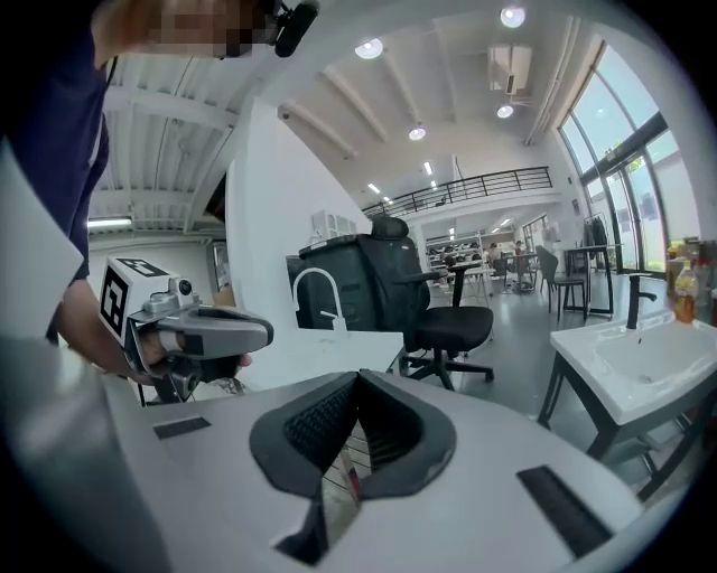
camera range to pixel (x=461, y=234): 6.04 metres
distance from camera to pixel (x=457, y=294): 1.05 metres
pixel (x=324, y=328) camera depth: 1.17 metres
pixel (x=427, y=159) / pixel (x=429, y=181) distance: 0.81 metres
